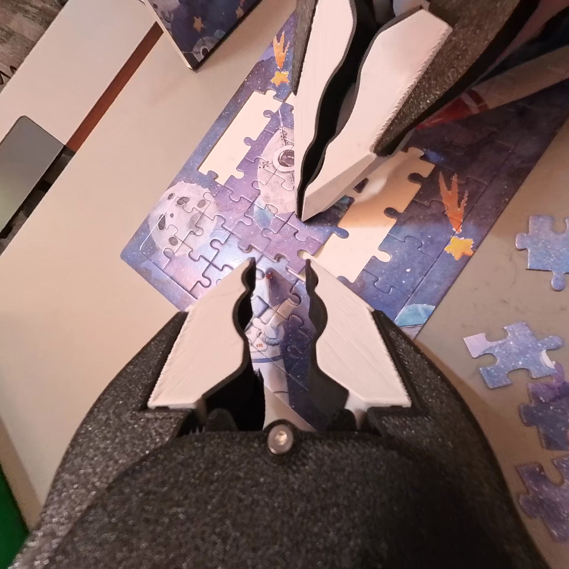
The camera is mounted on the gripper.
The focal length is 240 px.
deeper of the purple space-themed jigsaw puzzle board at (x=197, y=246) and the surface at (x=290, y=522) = purple space-themed jigsaw puzzle board at (x=197, y=246)
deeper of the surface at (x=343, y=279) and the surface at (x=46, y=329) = surface at (x=46, y=329)
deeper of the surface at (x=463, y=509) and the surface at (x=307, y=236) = surface at (x=307, y=236)
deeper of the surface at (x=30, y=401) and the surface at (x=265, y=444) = surface at (x=30, y=401)
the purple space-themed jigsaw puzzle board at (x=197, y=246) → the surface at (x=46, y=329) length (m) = 0.155
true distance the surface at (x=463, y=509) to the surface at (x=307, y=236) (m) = 0.143
